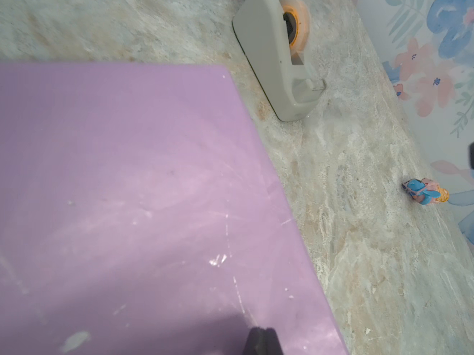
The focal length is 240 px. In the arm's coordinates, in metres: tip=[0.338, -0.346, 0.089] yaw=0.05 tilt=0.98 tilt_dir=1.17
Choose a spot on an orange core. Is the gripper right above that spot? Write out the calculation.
Orange core: at (295, 26)
Where the gripper would land: (194, 328)
Offset right in the picture ~ 0.056 m
Offset up in the picture ~ 0.247 m
Picture right, in the arm's axes = (cos(yaw), sin(yaw)) = (cos(0.05), sin(0.05)) = (0.999, 0.050)
Picture up, in the arm's axes = (-sin(yaw), cos(yaw)) = (-0.050, 0.999)
Move = offset right * picture right + offset up * picture up = 0.056 * (0.999, 0.050) + 0.247 * (-0.050, 0.999) = (0.044, 0.250) m
New position = tip + move = (0.338, -0.346) + (0.044, 0.250) = (0.382, -0.096) m
Distance to move = sqrt(0.044**2 + 0.250**2) = 0.254 m
Lined up (within 0.02 m)? 0.254 >= 0.02, so no
